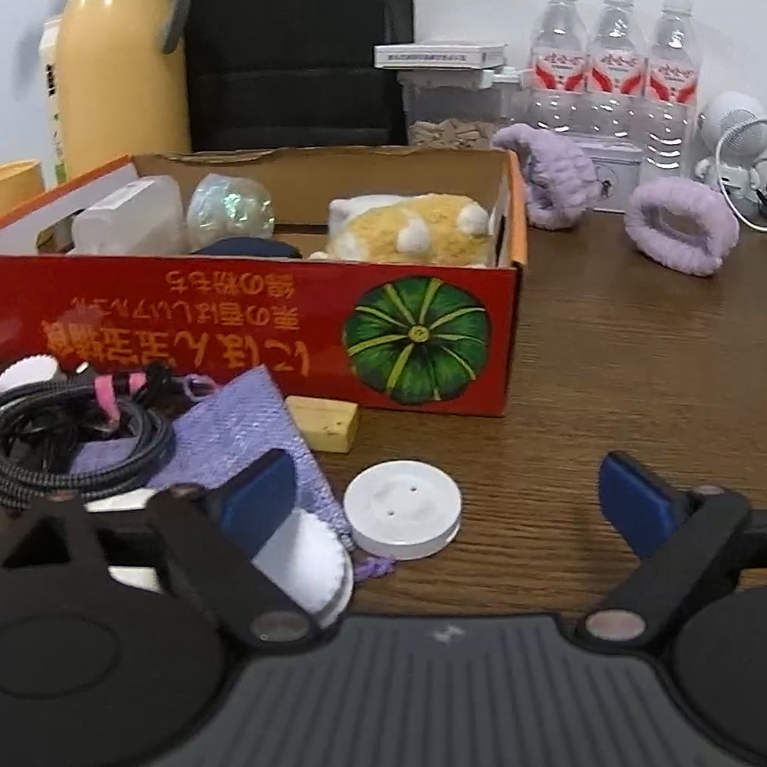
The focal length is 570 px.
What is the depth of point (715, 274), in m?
0.400
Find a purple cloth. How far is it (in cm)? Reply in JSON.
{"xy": [562, 179], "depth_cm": 43.8}
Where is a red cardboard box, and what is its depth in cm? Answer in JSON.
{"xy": [374, 336], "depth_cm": 22.7}
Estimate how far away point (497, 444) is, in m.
0.231
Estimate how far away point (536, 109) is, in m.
0.576
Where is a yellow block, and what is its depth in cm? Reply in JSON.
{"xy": [327, 426], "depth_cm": 21.9}
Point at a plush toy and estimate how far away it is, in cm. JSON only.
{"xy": [430, 228], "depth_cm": 30.3}
